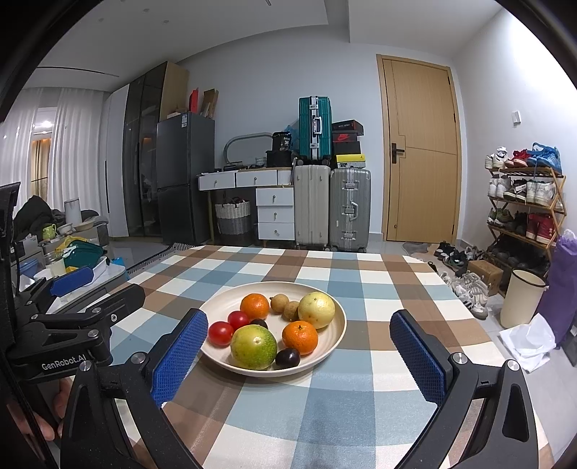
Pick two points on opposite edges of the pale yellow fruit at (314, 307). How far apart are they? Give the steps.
Real size ≈ 5.3 cm
Edges: (300, 299), (333, 318)
Size in the image = √((333 − 300)² + (318 − 299)²) = 38 px
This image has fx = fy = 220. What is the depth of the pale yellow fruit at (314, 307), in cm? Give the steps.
Distance = focal length × real size ÷ size in the image = 220 × 5.3 ÷ 38 = 30.7 cm
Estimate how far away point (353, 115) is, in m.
2.481
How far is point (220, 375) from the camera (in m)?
0.221
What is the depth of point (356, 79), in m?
2.301
